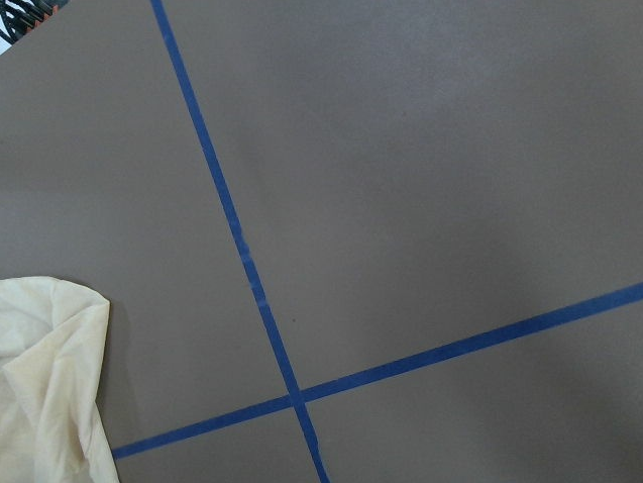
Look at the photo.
Depth estimate for the spot at [580, 415], please. In millimetres, please.
298 mm
Measure how far the spot at [570, 310] and the spot at [617, 66] are from each other. In millimetres, please.
155 mm
So how far away from us is the spot at [528, 176] in this picture (millimetres)?
305 mm
Between the spot at [172, 132] and the spot at [570, 310], which is at greater depth?
the spot at [172, 132]
